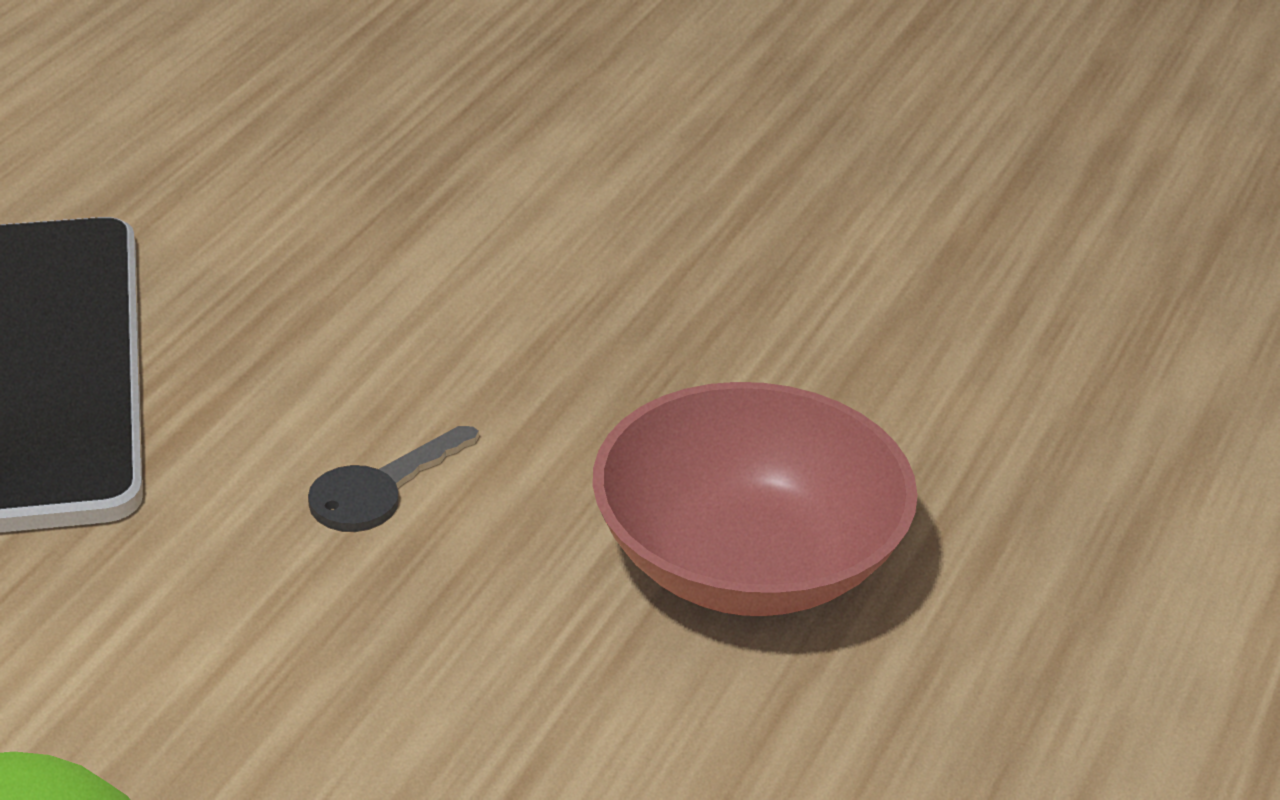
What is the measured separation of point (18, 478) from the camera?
63.7 cm

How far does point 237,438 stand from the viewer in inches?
26.25

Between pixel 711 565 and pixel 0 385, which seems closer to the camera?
pixel 711 565

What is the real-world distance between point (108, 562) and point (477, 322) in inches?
5.84

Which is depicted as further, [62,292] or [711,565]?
[62,292]

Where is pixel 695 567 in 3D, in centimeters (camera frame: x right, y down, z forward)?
(1.5, 4.6, 62.4)

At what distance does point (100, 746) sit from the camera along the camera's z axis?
570 mm

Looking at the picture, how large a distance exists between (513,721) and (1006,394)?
20.1 centimetres

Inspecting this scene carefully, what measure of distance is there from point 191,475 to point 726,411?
15.4 centimetres

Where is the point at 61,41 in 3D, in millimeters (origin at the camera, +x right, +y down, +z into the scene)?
(-213, -132, 843)

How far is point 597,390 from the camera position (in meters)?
0.690

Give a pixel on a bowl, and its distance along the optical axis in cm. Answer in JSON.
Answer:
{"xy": [754, 495], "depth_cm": 64.8}

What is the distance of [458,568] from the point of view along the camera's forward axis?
62.6 centimetres

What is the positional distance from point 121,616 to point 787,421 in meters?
0.191

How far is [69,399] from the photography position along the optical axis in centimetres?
66.5

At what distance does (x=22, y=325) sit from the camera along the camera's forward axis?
692mm

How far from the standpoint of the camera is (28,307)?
2.295ft

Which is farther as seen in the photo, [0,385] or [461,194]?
[461,194]
